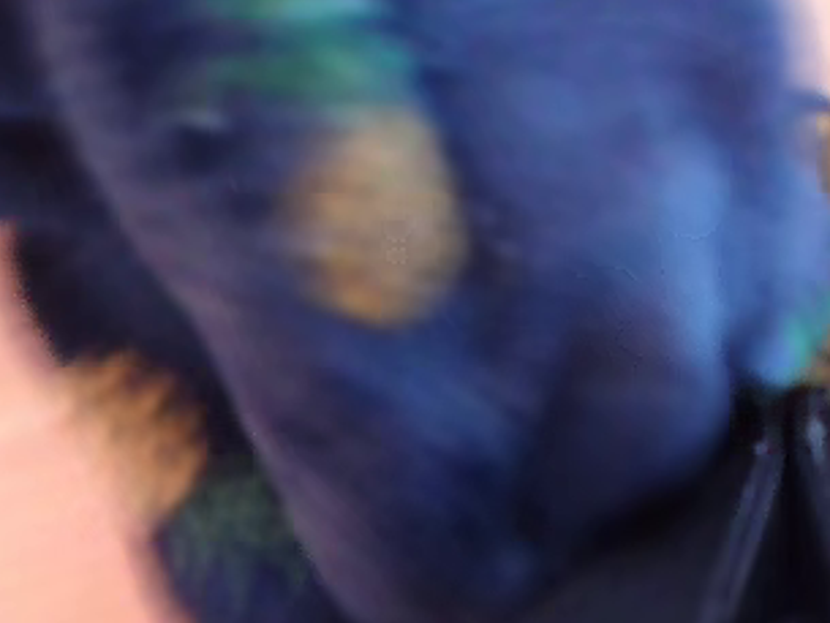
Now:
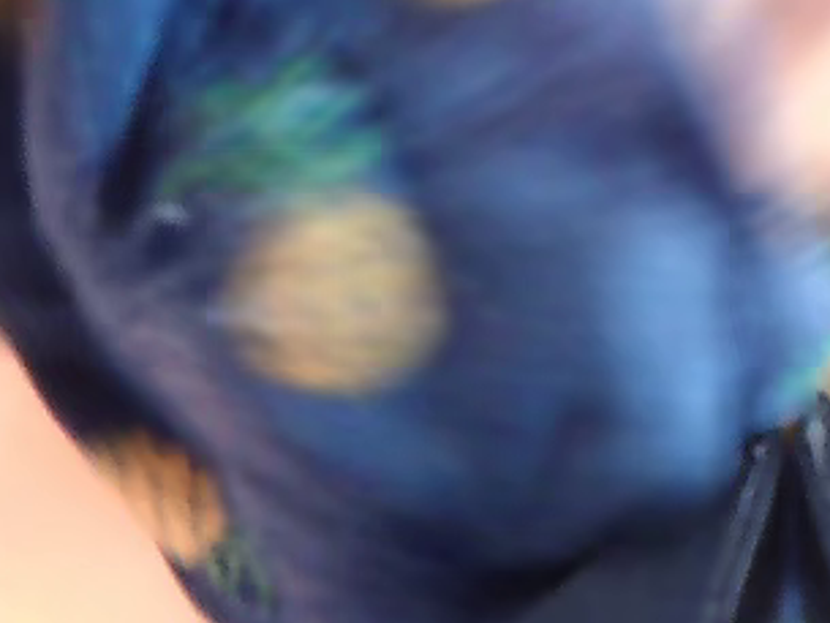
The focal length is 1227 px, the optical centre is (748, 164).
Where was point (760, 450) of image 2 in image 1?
on the gripper
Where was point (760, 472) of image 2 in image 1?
on the gripper
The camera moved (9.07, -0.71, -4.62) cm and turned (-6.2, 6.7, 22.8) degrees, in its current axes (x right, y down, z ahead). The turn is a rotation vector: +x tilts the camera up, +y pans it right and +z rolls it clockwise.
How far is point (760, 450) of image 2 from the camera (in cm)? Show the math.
Same point in image 1: it moves with the camera, so can't triangulate
Estimated depth ≈ 11.5 cm
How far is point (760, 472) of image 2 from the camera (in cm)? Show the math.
Same point in image 1: it moves with the camera, so can't triangulate
Estimated depth ≈ 11.1 cm
